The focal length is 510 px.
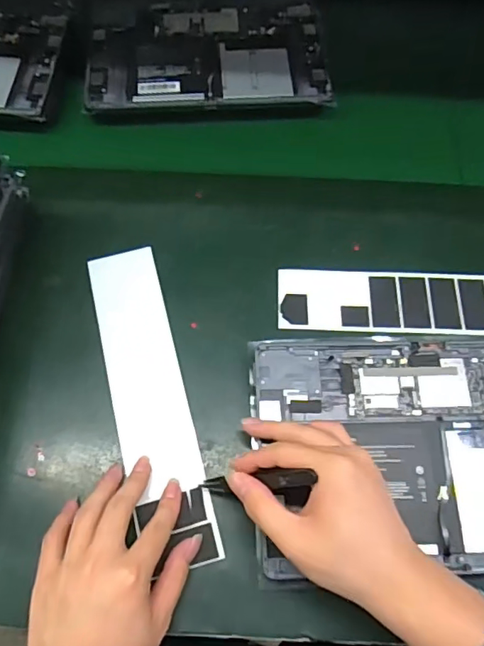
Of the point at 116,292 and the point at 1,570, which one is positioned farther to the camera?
the point at 116,292

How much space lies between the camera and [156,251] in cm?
46.1

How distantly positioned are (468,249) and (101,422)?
1.167 ft

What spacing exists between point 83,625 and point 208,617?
9.4 centimetres

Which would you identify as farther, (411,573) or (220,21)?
(220,21)

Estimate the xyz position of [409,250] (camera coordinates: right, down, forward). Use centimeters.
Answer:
(15.3, -6.7, 46.6)

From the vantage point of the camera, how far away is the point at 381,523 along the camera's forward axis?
298 mm

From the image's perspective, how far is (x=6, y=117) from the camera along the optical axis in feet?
1.651

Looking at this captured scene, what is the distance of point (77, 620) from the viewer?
0.300 m

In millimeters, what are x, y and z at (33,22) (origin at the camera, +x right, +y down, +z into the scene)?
(-230, -331, 554)

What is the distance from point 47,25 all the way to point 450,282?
0.504 metres

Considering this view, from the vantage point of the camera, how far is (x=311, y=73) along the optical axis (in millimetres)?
534

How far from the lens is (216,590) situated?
1.191 feet

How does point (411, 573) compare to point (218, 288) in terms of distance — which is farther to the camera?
point (218, 288)

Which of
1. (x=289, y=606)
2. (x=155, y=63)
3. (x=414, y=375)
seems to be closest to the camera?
(x=289, y=606)

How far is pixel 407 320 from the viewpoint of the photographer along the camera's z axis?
44.3 centimetres

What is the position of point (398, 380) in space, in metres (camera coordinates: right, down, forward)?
(0.122, 0.045, 0.395)

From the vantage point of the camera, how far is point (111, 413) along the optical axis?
0.408 m

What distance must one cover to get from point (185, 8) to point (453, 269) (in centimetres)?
41.4

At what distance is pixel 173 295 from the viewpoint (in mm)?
445

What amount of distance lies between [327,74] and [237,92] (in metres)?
0.099

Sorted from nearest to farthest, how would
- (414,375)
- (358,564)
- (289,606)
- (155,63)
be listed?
(358,564) → (289,606) → (414,375) → (155,63)

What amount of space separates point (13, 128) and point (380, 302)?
1.290 ft
